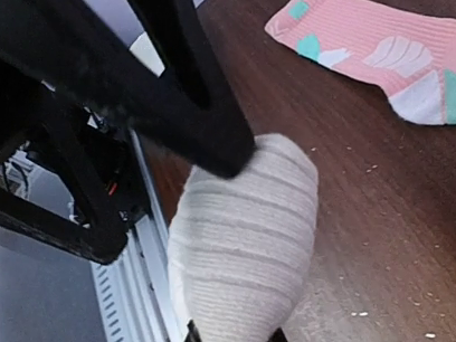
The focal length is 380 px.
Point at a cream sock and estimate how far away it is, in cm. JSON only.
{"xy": [241, 233], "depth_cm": 8.0}
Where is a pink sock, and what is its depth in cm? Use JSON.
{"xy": [445, 70], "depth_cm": 25.7}
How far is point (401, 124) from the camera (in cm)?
27.7
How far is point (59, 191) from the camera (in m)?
0.558
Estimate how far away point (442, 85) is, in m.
0.255
